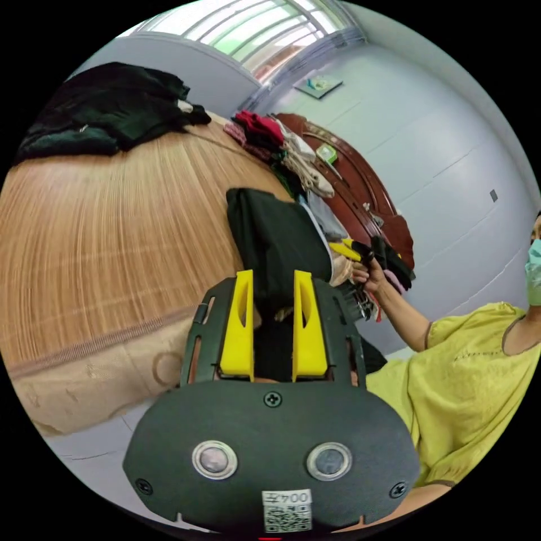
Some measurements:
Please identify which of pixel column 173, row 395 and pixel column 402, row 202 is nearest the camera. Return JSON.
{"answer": "pixel column 173, row 395"}

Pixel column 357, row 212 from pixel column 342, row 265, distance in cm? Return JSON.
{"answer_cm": 64}

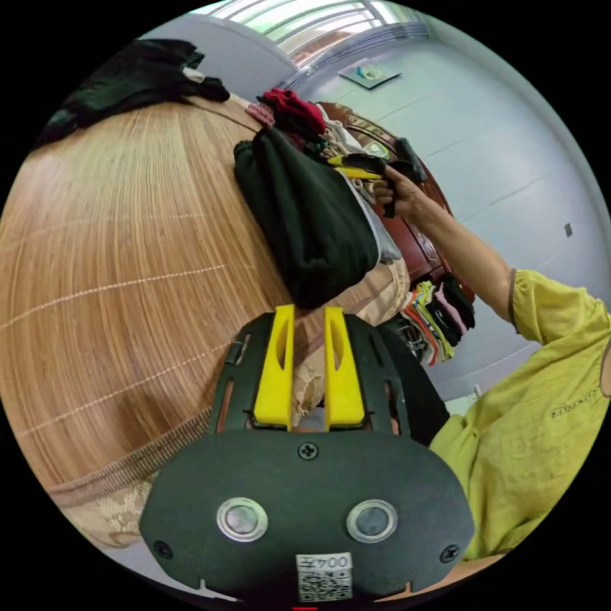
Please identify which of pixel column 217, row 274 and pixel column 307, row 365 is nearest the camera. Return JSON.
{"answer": "pixel column 217, row 274"}

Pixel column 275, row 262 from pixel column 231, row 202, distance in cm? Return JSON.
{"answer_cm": 12}

